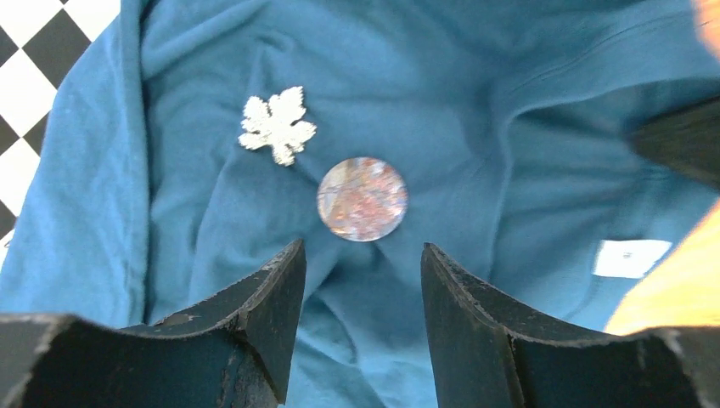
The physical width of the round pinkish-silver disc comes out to 1.8 inches.
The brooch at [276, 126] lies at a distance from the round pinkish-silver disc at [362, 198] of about 2.4 inches.
